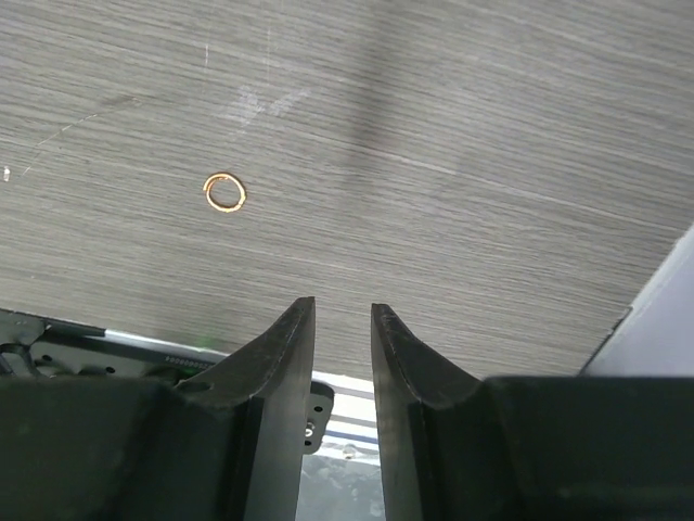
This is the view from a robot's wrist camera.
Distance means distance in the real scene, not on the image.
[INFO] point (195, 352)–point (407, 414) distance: 25 centimetres
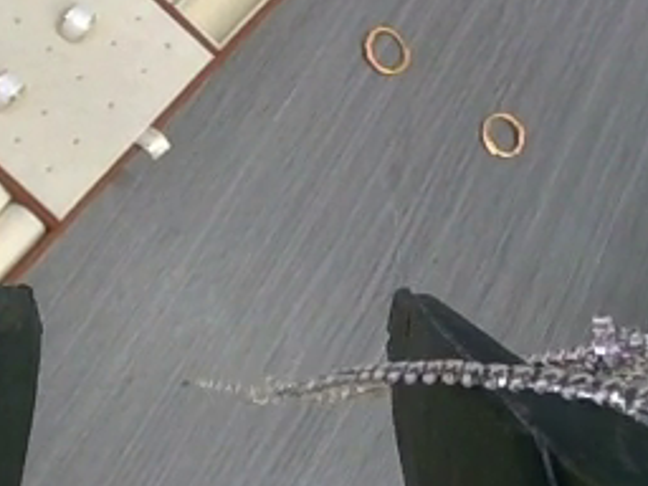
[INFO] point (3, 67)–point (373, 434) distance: 19 centimetres
